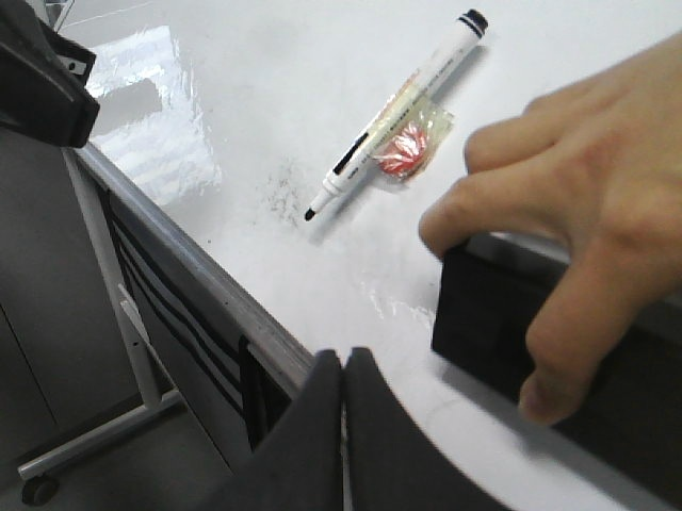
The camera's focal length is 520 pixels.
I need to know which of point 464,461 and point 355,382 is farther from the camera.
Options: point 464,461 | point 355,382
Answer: point 464,461
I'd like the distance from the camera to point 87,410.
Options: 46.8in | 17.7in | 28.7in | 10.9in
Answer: 46.8in
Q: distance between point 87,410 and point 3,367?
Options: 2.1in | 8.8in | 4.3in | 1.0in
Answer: 8.8in
